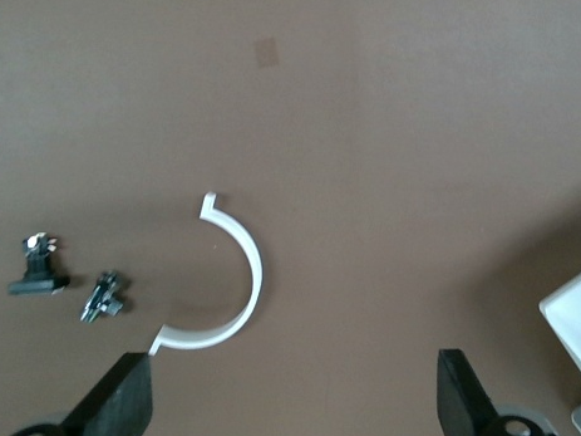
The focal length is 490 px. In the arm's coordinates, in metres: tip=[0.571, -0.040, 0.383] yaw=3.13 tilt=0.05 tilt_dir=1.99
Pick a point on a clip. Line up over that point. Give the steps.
Clip: at (256, 270)
Spot straight below the gripper: (311, 186)
Offset right in the image ≈ -0.064 m
Offset up in the image ≈ -0.092 m
Image right, in the arm's axes = (cos(yaw), sin(yaw)) = (cos(3.13), sin(3.13)) = (-1.000, 0.012)
Image up, in the arm's axes = (-sin(yaw), cos(yaw)) = (-0.012, -1.000)
Move = offset right × image right + offset up × image up = -0.064 × (-1.000, 0.012) + (-0.092) × (-0.012, -1.000) = (0.065, 0.091) m
Target = tip + move = (0.571, -0.040) + (0.065, 0.091) = (0.636, 0.051) m
Length of the move = √(0.065² + 0.091²) = 0.112 m
Lined up before moving (within 0.02 m)? 0.112 ≥ 0.02, so no
